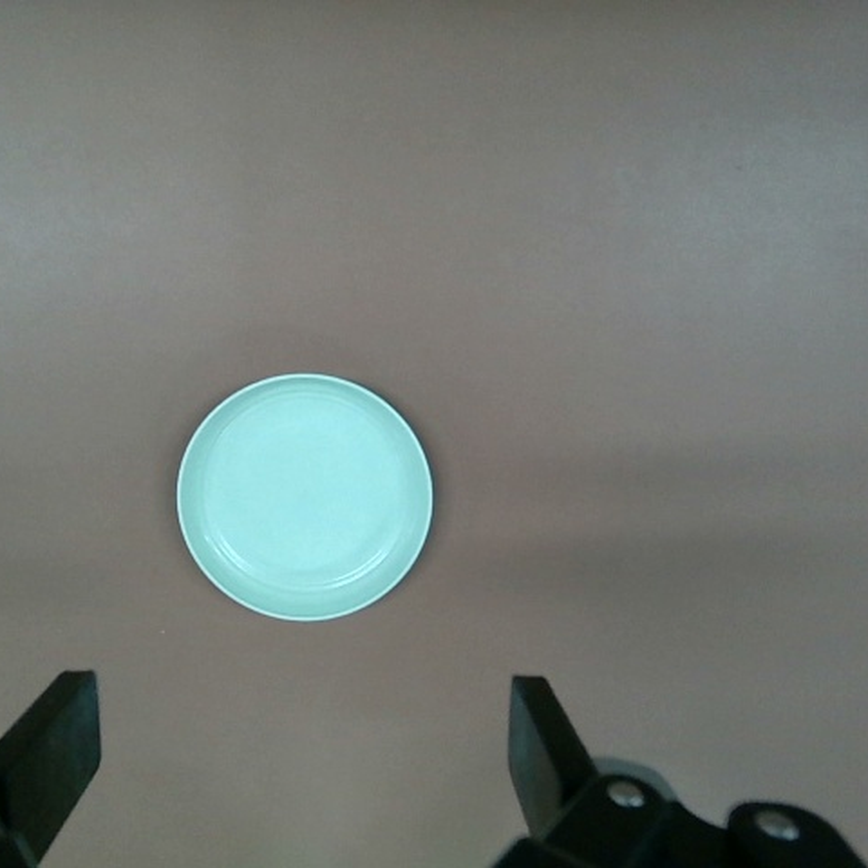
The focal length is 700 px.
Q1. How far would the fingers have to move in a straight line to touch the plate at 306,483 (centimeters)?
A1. Roughly 40.0 cm.

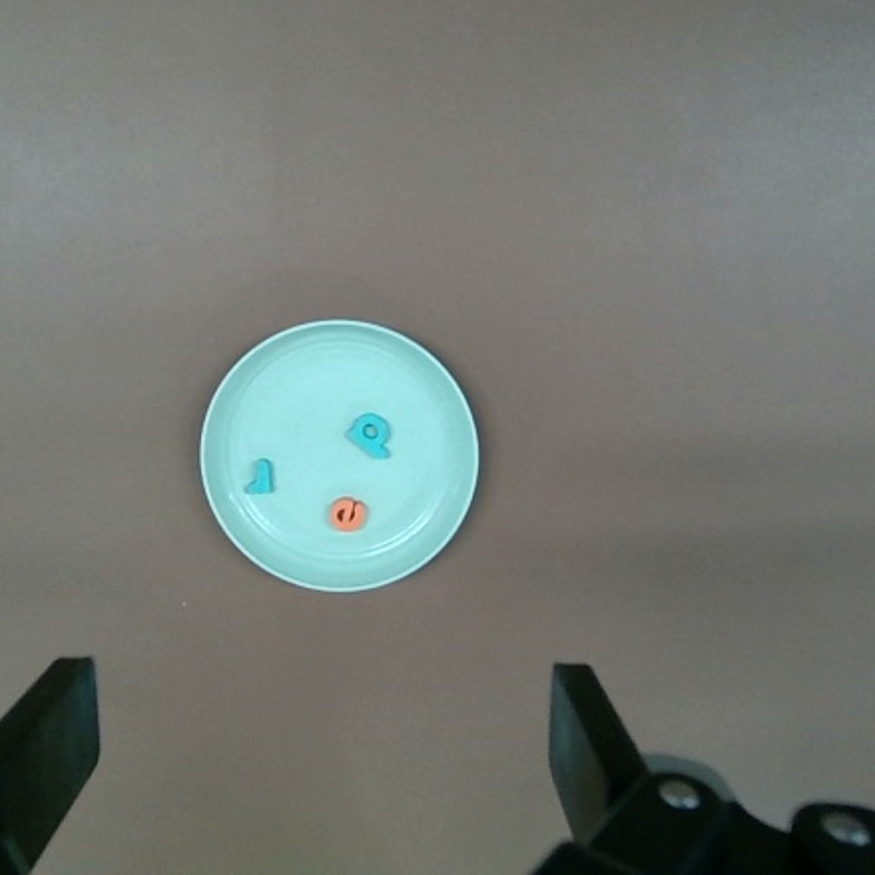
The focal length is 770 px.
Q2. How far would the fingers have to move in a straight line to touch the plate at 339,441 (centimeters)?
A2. Roughly 40.5 cm.

